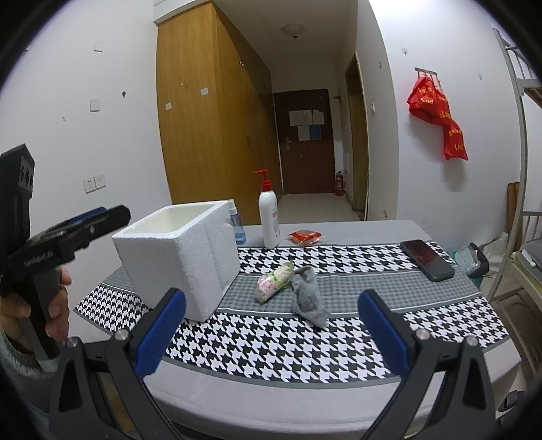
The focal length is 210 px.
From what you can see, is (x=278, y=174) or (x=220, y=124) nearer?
(x=220, y=124)

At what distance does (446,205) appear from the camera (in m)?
1.165

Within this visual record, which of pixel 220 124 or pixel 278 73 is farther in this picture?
pixel 278 73

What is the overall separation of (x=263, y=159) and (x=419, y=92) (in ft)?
7.003

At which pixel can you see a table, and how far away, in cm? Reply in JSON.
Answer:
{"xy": [356, 228], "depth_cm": 59.5}

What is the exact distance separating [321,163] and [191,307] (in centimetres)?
390.6

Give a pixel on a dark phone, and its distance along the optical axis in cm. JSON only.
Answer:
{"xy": [428, 260], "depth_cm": 37.2}

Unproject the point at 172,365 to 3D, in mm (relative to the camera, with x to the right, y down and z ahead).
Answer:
(-146, 199, 234)

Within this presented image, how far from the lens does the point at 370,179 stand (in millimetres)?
1969

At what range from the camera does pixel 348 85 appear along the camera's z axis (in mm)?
2184

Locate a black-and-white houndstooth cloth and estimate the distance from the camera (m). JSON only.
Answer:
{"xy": [288, 345], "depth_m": 0.265}

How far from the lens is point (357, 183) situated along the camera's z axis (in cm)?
272.9

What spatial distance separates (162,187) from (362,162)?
2463 millimetres

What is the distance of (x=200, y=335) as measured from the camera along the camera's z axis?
29.2 cm

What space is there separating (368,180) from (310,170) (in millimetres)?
1968

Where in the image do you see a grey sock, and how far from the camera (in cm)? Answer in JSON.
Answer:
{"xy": [308, 298], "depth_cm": 30.1}

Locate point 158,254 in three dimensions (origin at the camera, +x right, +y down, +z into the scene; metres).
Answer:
(-0.167, 0.035, 0.273)

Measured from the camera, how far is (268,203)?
0.502 metres

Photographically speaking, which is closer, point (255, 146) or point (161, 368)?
point (161, 368)

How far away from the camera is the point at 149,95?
1.268m

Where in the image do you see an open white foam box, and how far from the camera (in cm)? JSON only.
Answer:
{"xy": [183, 257], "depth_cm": 26.9}

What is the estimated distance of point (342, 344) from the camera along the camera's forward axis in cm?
25.1

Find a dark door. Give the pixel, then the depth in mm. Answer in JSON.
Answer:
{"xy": [303, 142], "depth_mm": 3676}
